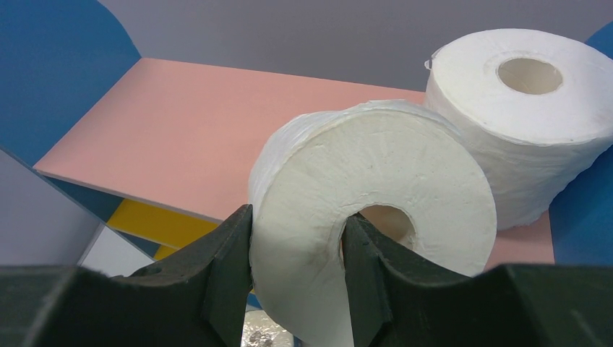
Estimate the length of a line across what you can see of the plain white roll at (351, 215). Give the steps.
Real size ≈ 10.1 cm
Edge pixels: (252, 273), (465, 150)
Size in pixels = √((465 - 252)² + (273 - 150)²) = 246 px
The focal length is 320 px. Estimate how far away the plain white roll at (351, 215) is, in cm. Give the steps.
Distance = focal length × real size / size in pixels = 320 × 10.1 / 246 = 13.1 cm
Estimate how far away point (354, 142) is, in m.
0.121
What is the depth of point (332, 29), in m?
0.526
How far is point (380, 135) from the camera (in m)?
0.122
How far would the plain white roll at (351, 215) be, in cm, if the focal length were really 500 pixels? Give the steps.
Distance = focal length × real size / size in pixels = 500 × 10.1 / 246 = 20.5 cm
